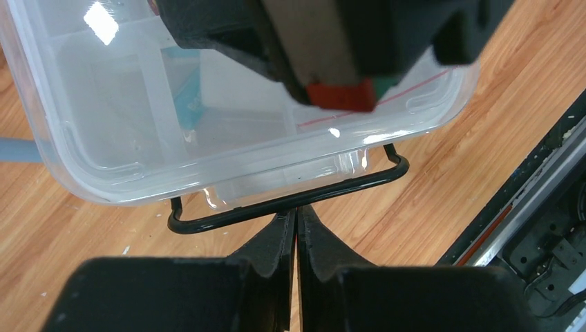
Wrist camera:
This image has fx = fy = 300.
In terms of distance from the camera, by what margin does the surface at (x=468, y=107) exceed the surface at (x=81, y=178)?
About 15.2 cm.
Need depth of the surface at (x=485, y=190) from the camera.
About 26.6 cm from the camera.
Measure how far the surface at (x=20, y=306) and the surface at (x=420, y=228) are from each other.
Somewhere around 32.9 cm.
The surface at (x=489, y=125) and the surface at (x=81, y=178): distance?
Close to 29.5 cm.
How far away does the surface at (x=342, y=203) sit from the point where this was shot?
Roughly 25.2 cm from the viewpoint.
